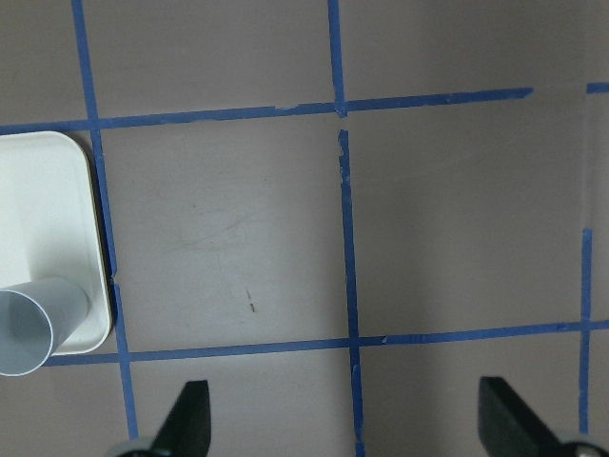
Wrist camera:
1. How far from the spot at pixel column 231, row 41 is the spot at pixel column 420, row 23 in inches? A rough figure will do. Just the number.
7
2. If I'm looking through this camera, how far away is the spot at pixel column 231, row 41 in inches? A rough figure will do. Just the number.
16
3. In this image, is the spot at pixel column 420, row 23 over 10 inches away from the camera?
yes
